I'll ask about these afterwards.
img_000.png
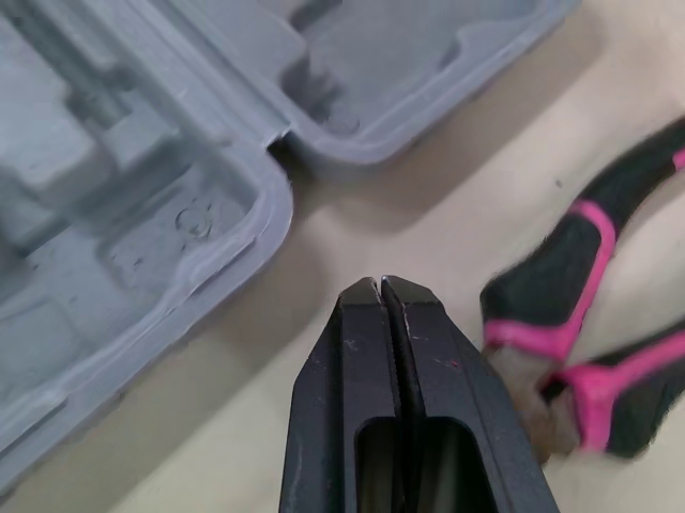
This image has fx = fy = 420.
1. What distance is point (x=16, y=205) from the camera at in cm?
9.3 cm
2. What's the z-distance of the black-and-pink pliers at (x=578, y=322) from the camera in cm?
9.3 cm
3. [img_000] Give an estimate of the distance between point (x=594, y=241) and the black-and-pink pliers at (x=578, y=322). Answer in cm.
2.1 cm
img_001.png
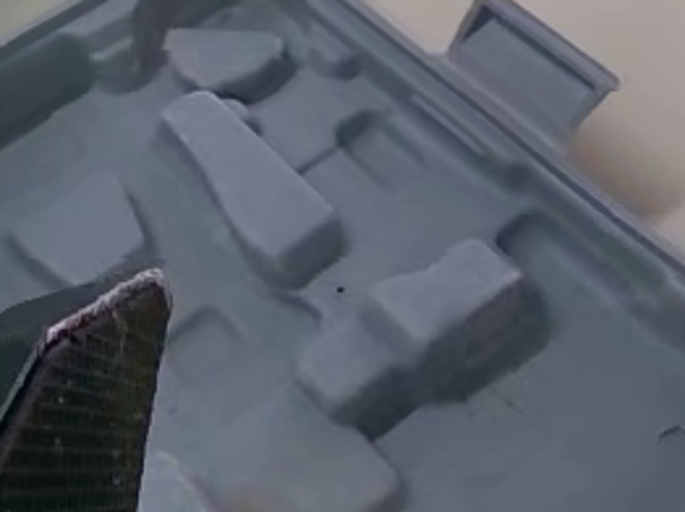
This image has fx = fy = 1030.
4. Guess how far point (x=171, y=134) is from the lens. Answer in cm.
24.4 cm
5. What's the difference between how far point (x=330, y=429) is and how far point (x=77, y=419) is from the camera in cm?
12.3 cm
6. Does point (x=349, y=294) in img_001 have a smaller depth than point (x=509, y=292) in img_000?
no
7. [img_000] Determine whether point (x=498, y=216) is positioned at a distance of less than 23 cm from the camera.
yes
